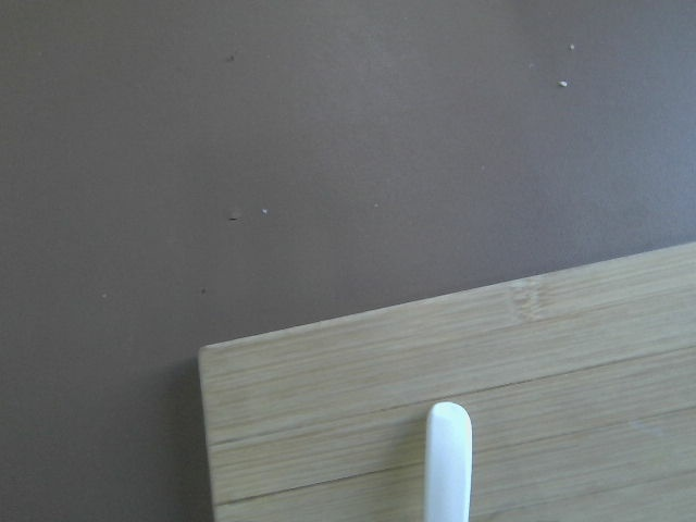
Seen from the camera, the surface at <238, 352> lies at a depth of 218 millimetres.
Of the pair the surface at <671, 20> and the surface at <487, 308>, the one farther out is the surface at <671, 20>.
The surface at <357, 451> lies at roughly 201 millimetres from the camera.
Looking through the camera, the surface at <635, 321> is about 209 millimetres away.
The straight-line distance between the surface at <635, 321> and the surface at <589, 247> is 42 millimetres.
